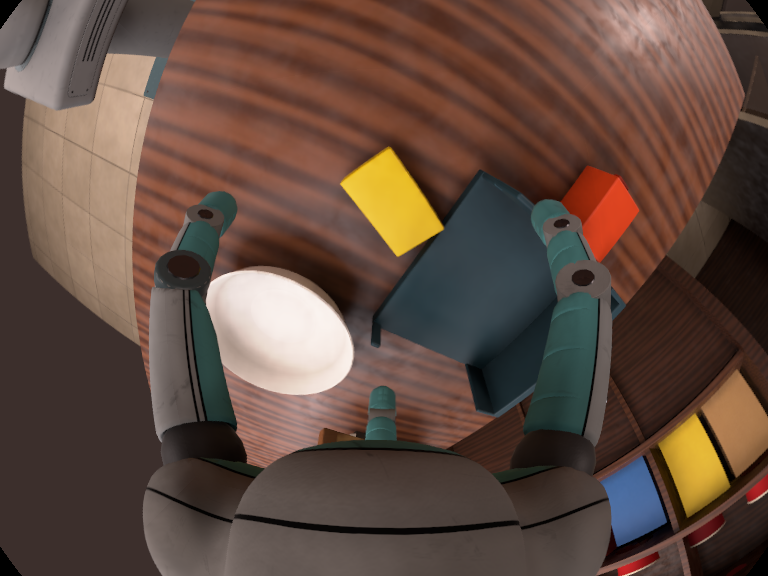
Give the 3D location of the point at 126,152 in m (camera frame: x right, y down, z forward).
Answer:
(-1.350, -0.710, 0.889)

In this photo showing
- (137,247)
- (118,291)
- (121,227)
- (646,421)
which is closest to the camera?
(137,247)

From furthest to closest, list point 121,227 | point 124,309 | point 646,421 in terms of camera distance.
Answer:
point 124,309, point 121,227, point 646,421

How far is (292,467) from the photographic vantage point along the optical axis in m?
0.028

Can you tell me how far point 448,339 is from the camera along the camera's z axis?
0.315m

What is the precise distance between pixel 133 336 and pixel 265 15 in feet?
8.384

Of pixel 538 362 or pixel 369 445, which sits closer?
pixel 369 445

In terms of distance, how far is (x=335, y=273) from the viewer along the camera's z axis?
0.286m

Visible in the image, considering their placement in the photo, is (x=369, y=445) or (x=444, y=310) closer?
(x=369, y=445)

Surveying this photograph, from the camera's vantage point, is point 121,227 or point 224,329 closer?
point 224,329

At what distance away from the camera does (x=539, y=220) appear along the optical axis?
12.6 centimetres

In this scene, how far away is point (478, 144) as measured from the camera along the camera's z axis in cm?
21.2

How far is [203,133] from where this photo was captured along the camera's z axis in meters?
0.200

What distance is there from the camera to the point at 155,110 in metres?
0.177

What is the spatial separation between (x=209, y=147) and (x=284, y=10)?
147mm

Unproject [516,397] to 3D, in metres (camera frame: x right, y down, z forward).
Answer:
(0.147, 0.121, 0.269)

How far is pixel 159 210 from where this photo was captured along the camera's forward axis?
0.788 feet

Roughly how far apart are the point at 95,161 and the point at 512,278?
6.749 feet

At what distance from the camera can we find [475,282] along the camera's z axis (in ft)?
0.893

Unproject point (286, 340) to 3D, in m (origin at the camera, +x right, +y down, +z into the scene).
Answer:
(-0.122, 0.066, 0.332)

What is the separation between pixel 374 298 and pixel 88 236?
224.1cm

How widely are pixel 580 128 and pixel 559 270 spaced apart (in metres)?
0.215

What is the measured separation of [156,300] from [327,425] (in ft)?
1.533
